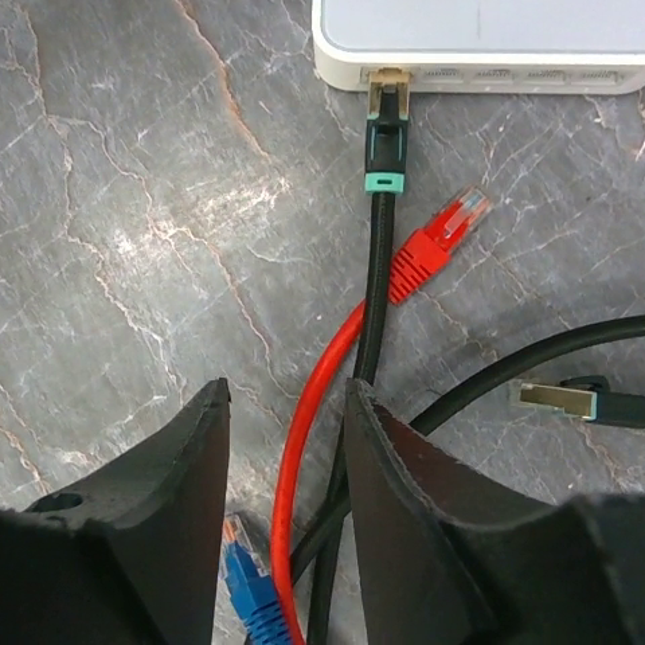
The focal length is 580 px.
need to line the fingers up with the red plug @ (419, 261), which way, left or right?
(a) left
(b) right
(b)
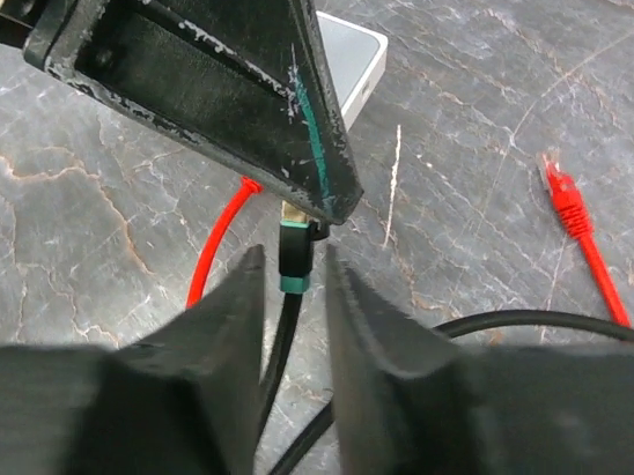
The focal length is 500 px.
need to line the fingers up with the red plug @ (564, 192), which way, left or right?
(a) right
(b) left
(a)
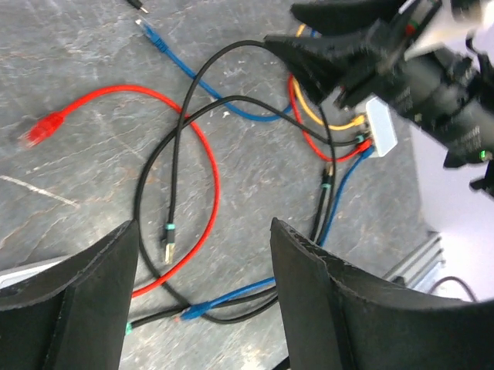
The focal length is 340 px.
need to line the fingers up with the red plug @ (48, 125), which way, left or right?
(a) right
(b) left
(b)
